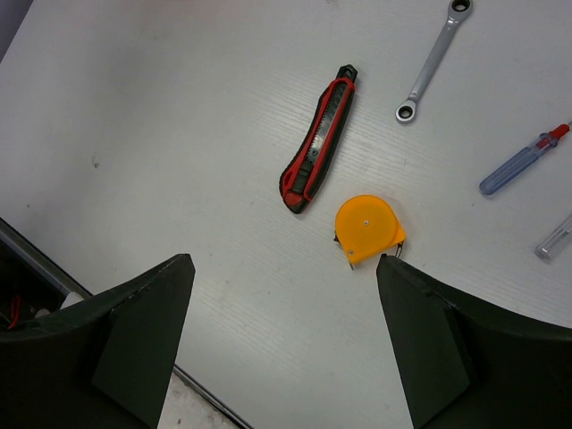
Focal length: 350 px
Q: 1.1 inches: is point (497,383) farther than that from the camera?
A: Yes
Q: Need the closer of point (247,323) and point (117,257) to the camera.
A: Point (247,323)
Q: Give the 3D distance separating point (117,257) and the tape measure at (367,226). I need it in inches. A rough figure will do.
A: 12 inches
Q: Give me the direct distance from point (226,62) to point (247,323). I need it in inches. A rough figure will do.
A: 12 inches
Q: How far back from the lens is the tape measure at (367,226), in inches? A rough figure will do.
A: 13 inches
Q: Estimate the real-world distance between point (328,21) and point (129,66). I need it in inches. A rough figure will do.
A: 11 inches
